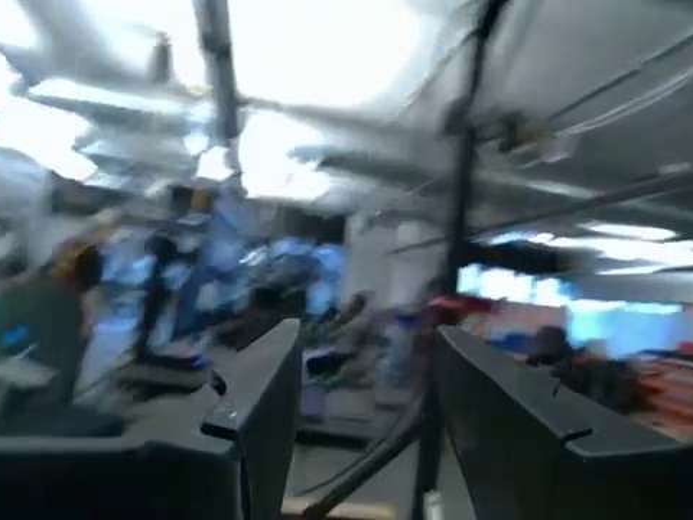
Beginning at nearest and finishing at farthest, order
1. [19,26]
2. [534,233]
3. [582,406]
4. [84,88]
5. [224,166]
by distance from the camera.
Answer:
[582,406]
[19,26]
[84,88]
[224,166]
[534,233]

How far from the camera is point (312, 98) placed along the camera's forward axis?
11.568ft

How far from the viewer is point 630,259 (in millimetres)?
4367

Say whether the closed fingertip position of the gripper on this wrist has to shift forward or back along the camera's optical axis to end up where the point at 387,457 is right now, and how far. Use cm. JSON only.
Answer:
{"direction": "forward", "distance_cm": 83.0}

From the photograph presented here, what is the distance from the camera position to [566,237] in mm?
4433

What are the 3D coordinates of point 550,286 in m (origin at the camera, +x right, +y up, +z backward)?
(1.895, -0.249, -4.386)

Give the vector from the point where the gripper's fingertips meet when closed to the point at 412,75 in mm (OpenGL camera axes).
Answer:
(443, 1287, -3127)

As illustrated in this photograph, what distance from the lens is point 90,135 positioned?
12.406ft

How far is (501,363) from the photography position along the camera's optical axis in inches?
3.22

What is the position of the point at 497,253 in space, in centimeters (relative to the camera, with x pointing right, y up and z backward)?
(141.8, 6.0, -444.7)

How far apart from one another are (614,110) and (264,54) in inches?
94.35

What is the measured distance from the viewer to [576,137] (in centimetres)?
350.6

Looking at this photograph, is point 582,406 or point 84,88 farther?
point 84,88

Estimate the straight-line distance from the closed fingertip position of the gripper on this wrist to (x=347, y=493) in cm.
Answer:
90.0

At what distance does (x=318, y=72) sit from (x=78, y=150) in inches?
86.28

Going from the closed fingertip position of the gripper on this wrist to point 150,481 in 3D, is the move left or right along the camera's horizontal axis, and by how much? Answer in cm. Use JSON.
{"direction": "left", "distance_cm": 2.2}

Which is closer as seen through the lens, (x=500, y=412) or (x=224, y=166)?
(x=500, y=412)

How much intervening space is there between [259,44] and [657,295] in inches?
158.54

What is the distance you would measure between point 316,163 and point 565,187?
7.095ft

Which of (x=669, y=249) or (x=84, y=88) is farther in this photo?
(x=669, y=249)

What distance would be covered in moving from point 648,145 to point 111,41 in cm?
388.2

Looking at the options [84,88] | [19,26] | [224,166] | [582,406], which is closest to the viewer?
[582,406]

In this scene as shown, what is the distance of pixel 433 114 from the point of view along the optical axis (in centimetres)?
355.4

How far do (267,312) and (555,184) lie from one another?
3883 mm

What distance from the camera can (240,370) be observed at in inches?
3.06

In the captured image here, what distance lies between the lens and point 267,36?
9.815 feet

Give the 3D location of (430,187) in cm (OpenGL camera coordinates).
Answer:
(76.6, 66.4, -429.6)
